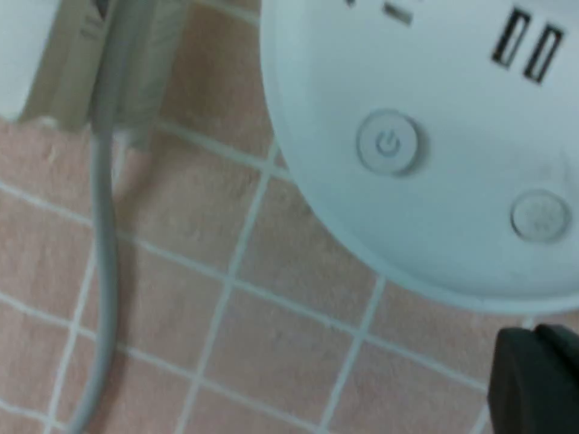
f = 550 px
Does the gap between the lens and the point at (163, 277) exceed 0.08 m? yep
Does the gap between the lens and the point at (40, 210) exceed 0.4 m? nope
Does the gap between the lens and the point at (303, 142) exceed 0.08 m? yep
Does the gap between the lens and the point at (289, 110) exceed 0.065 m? yep
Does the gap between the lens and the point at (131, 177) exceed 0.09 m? yep
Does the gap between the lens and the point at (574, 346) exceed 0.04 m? yep
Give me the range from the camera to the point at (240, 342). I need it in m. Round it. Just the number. 0.19
